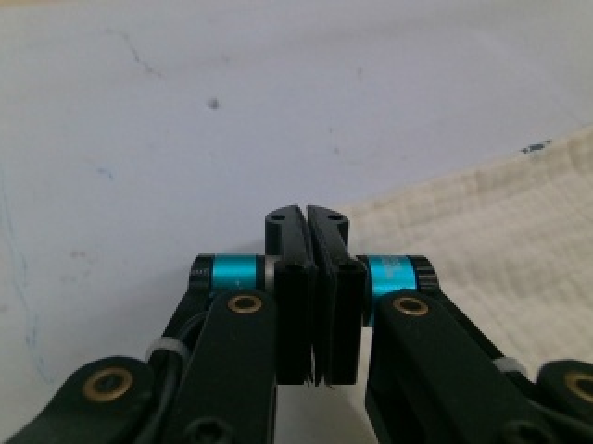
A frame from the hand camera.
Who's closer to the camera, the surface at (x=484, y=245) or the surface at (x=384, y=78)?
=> the surface at (x=484, y=245)
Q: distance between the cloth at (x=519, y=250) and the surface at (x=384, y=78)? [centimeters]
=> 11.0 centimetres
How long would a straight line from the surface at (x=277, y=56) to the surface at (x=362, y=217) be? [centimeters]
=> 10.3 centimetres
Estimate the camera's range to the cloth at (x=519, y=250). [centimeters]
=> 17.5 centimetres
